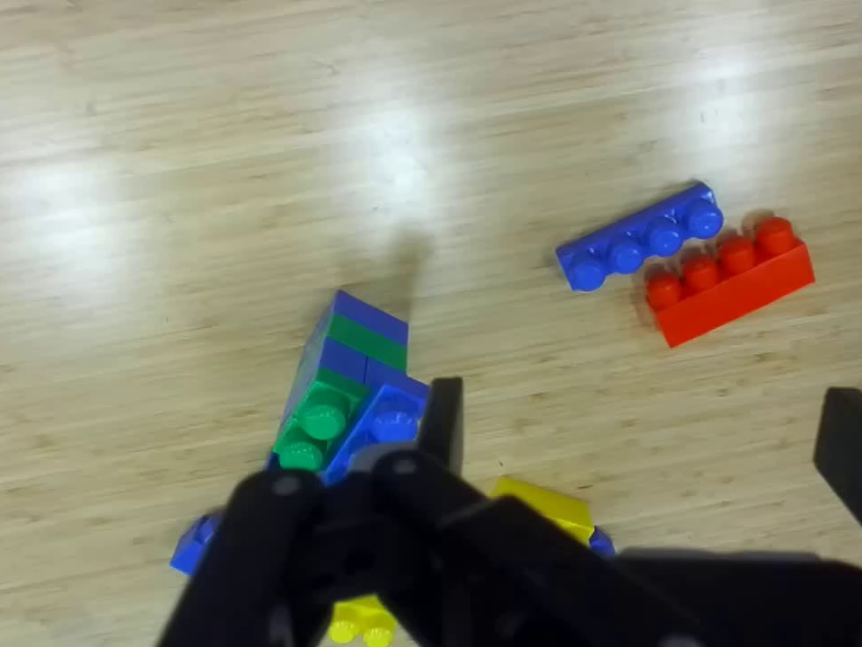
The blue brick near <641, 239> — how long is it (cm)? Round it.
roughly 12 cm

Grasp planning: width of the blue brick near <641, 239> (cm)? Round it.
roughly 4 cm

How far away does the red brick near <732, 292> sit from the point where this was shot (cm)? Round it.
roughly 52 cm

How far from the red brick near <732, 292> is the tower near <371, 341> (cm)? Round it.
roughly 28 cm

